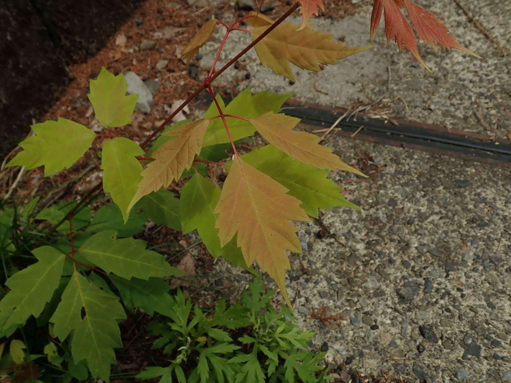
1. Identify the one closer to the camera: the dead leaf on ground at (187, 270) or the red stem at (219, 73).
red stem
2. Work out how much farther the white rock at (139, 90) lies from the camera than the green leaf at (299, 179) does. (Unit: millimeters) Leave out the unit.
244
3. In this picture, how far from the camera is the yellow-green leaf at (259, 219) (millimeters)? Leave out the unit.
248
4. Estimate depth: the surface at (509, 312). (Unit: millimeters) Leave out the unit.
411
5. What distance separates the surface at (234, 312) from the camera (millimeters)? Leave out the unit.
375
6. Given the surface at (139, 5) and the surface at (331, 268), return the one farther from the camera.
surface at (139, 5)
7. Estimate, in the real 3D scene, the distance from the yellow-green leaf at (259, 219) to the white rock at (139, 90). (Unit: millimeters) Leave out the unit.
351
